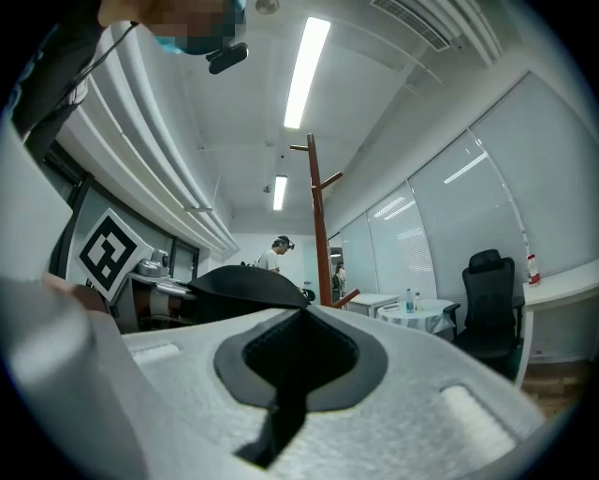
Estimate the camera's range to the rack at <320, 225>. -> 0.43 metres
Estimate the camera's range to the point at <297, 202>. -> 4.32 metres
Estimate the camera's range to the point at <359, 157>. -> 2.88 metres
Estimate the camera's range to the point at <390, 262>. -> 2.09 metres
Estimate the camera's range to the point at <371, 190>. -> 2.63 metres
